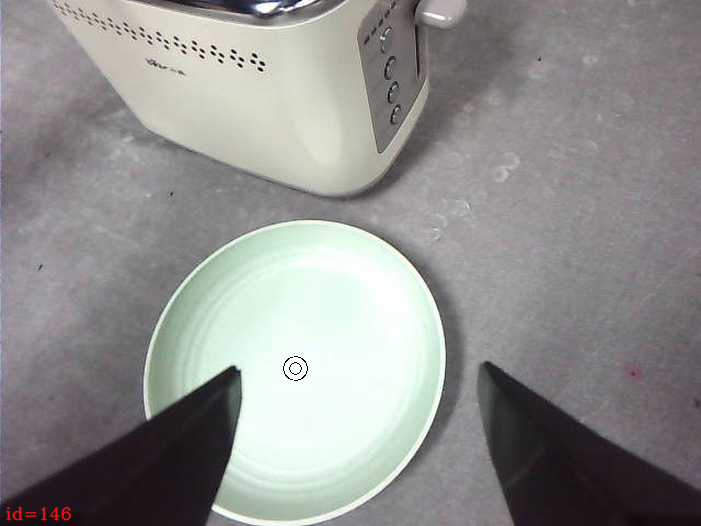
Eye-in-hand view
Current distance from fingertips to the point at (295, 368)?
0.228 m from the fingertips.
